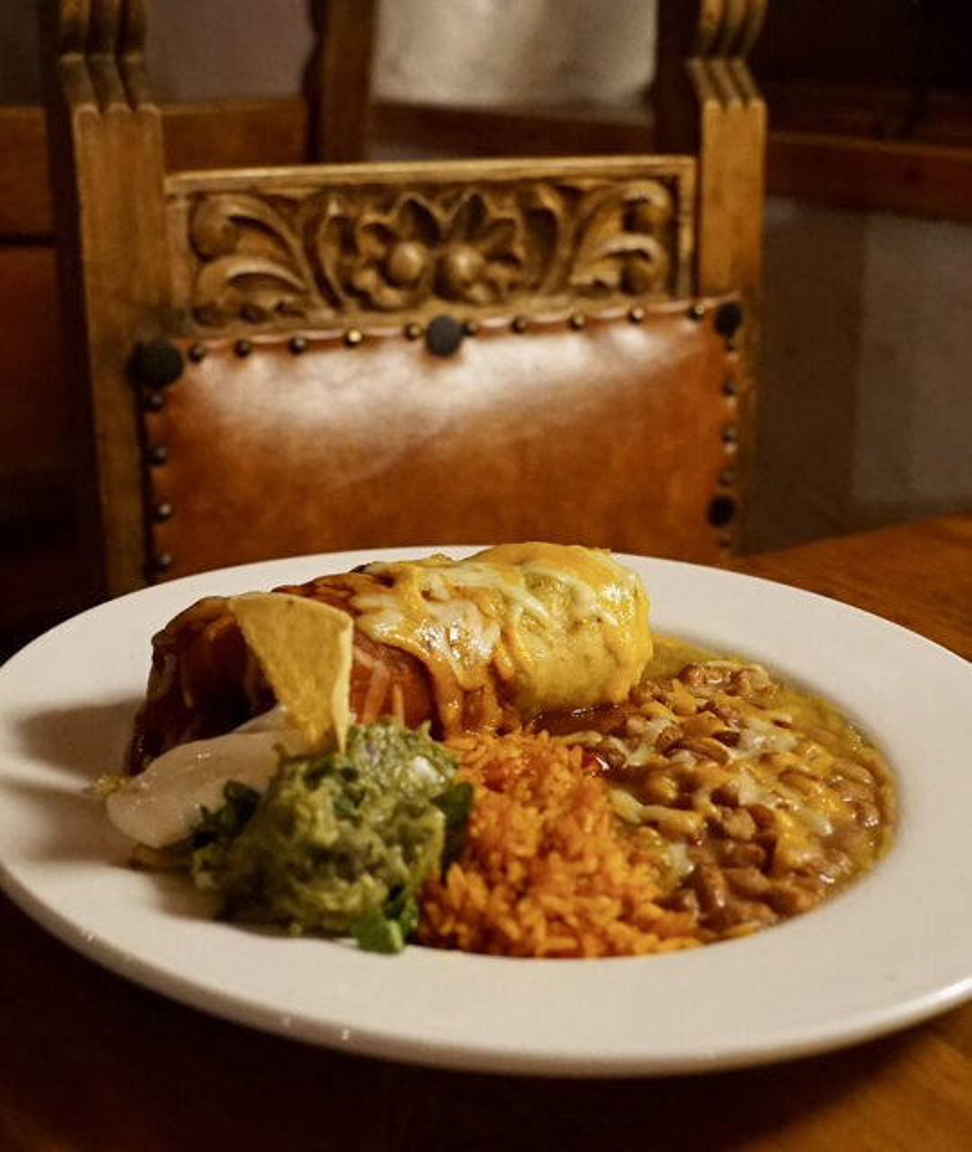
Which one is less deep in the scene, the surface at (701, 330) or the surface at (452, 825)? surface at (452, 825)
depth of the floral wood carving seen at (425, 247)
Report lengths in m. 1.43
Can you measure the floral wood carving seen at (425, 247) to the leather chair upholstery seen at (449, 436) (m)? 0.12
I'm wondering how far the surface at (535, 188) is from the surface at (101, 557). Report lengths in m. 0.35
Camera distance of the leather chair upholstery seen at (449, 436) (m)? 1.47
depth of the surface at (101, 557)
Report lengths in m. 1.40
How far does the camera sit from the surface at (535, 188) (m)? 1.45
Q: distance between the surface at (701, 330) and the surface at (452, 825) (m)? 0.74
